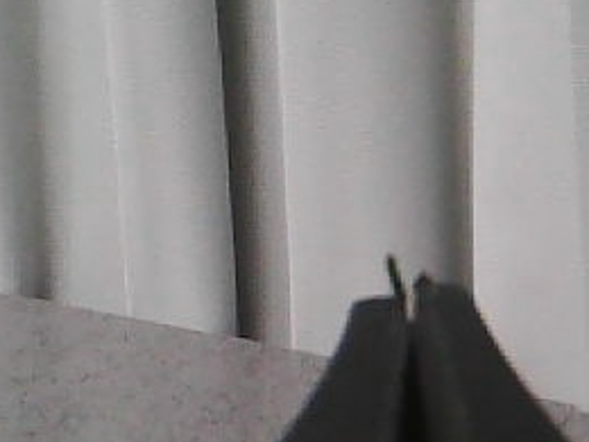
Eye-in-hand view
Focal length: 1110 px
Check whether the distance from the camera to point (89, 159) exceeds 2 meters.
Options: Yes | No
No
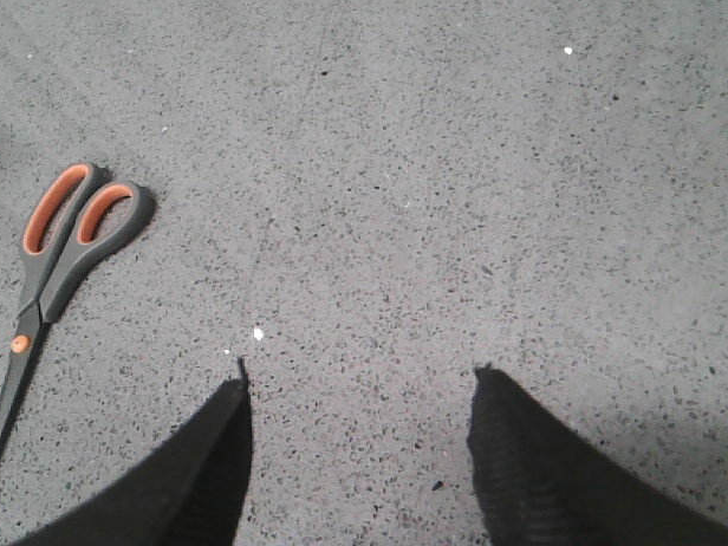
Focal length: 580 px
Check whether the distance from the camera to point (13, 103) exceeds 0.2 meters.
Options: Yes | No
Yes
